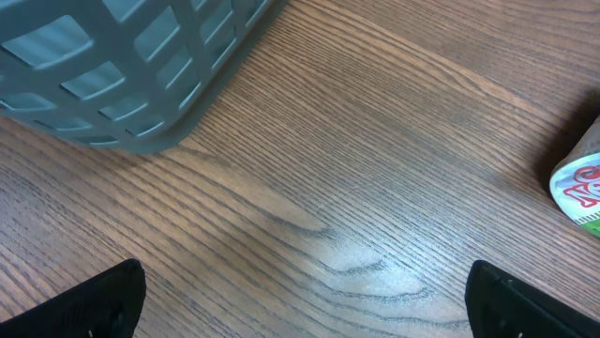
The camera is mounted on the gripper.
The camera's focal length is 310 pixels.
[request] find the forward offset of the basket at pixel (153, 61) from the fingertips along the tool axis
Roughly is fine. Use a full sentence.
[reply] Counting only the direction the gripper points, the basket at pixel (153, 61) is ahead of the jaw tips by 0.06 m.
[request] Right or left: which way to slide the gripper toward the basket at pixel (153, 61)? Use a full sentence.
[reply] To grasp the basket at pixel (153, 61), the jaws have to slide left.
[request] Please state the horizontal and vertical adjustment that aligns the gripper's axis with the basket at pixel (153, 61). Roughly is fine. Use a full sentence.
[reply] To center the basket at pixel (153, 61) on the tool axis, the gripper moves 0.06 m to the left and 0.06 m up.
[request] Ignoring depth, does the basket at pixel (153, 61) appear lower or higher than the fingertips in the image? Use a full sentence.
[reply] In the image, the basket at pixel (153, 61) appears higher than the fingertips.
